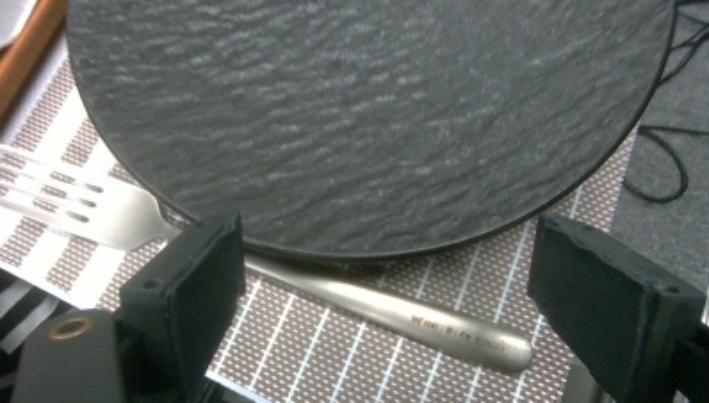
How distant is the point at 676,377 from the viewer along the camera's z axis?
0.062 meters

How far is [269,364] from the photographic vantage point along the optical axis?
12.4 cm

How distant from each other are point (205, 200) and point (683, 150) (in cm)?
63.7

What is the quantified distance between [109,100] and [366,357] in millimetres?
119

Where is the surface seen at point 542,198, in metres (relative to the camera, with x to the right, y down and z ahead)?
(0.053, -0.001, 0.110)

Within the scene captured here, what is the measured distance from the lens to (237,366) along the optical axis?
12.5 centimetres

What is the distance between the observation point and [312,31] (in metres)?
0.144

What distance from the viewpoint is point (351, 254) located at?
110 millimetres

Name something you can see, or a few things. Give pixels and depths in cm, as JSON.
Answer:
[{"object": "silver fork", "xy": [65, 200], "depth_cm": 14.4}]

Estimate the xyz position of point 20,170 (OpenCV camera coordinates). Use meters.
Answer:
(-0.128, -0.012, 0.146)

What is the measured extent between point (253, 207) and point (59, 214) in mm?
85

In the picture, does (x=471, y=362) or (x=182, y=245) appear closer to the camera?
(x=182, y=245)

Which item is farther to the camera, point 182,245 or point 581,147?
point 581,147

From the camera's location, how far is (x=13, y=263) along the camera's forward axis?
0.459 feet

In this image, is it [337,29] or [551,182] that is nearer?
[551,182]

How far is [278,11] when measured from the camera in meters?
0.148

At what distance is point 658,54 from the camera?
118 millimetres
